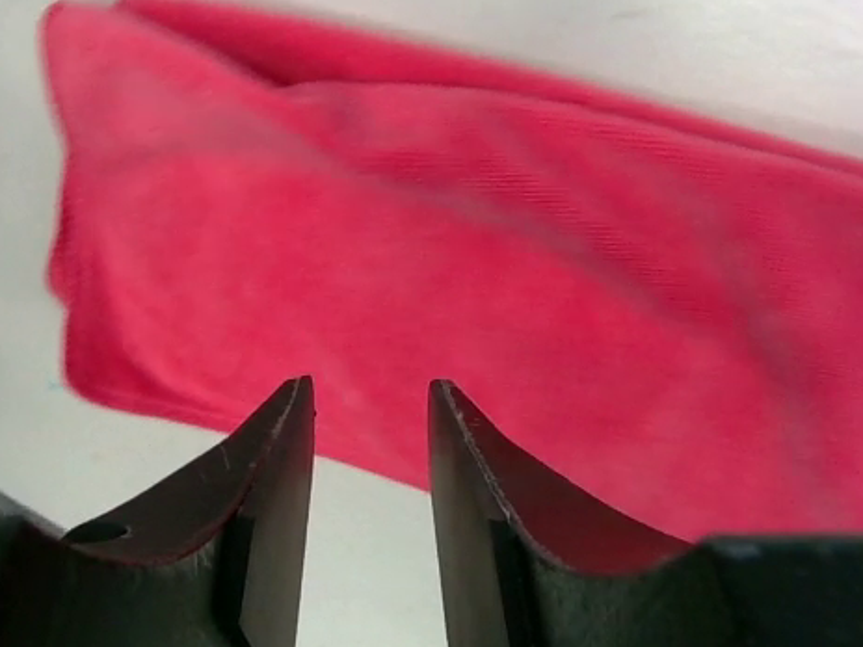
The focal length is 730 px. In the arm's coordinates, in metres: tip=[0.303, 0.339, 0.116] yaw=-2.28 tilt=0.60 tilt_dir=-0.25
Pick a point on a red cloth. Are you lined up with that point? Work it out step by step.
Red cloth: pixel (692, 307)
Spot straight below the gripper: (455, 275)
Offset right in the image: about 0.071 m
Offset up in the image: about -0.004 m
Image right, in the arm's axes = (cos(yaw), sin(yaw)) = (cos(-2.28), sin(-2.28)) = (-0.651, -0.759)
Image up, in the arm's axes = (-sin(yaw), cos(yaw)) = (0.759, -0.651)
Move = offset right * image right + offset up * image up = 0.071 * (-0.651, -0.759) + (-0.004) * (0.759, -0.651) = (-0.049, -0.051) m
Goal = tip + move = (0.303, 0.339) + (-0.049, -0.051) = (0.254, 0.288) m
Length of the move = sqrt((-0.049)^2 + (-0.051)^2) = 0.071 m
Lined up (within 0.02 m)? 0.071 >= 0.02, so no
